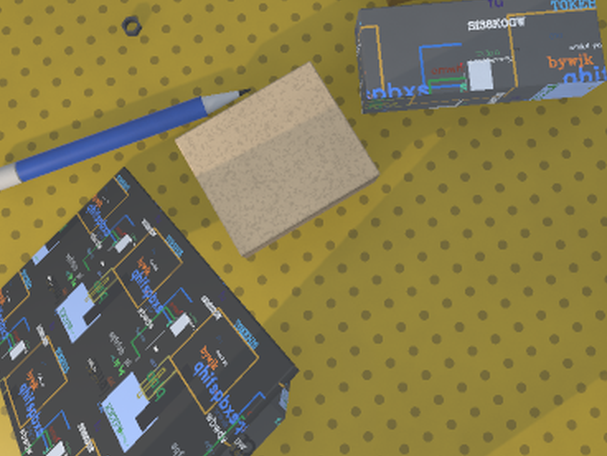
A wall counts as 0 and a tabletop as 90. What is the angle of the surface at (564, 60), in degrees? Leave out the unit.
90
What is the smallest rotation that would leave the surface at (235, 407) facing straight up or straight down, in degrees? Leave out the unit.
43
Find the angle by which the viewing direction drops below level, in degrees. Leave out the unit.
86
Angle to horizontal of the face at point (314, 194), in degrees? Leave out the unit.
0
